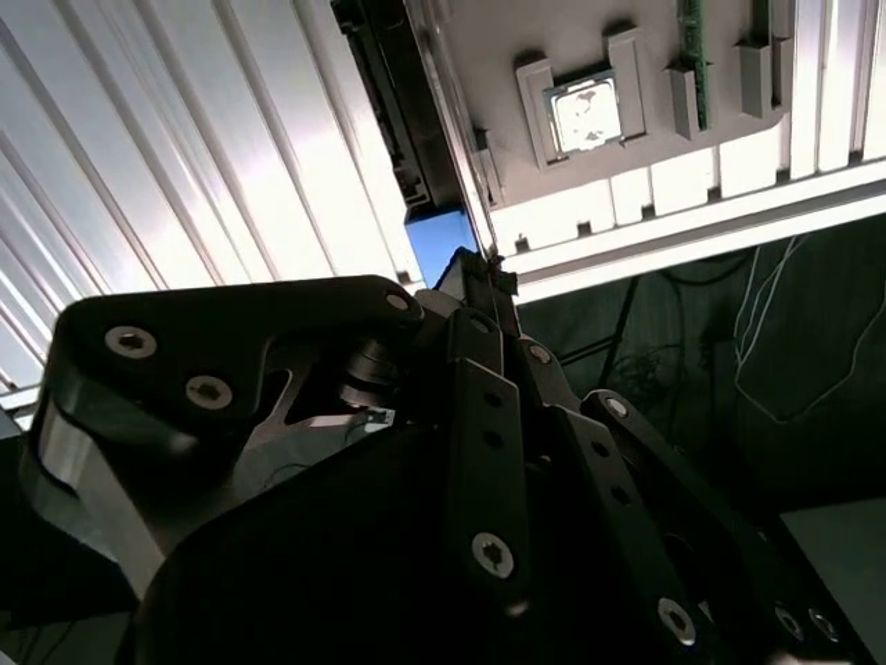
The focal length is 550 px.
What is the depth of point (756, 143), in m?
0.31
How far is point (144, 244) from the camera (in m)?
0.35
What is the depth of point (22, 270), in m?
0.36
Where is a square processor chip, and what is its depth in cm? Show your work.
Position in the image: (583, 107)
Edge pixels: (577, 80), (594, 148)
Apparent size = √((594 - 577)² + (148 - 80)²) = 70 px
True size ≈ 3.5 cm
Distance from the camera = focal length · true size / apparent size = 550 · 3.5 / 70 = 27.5 cm
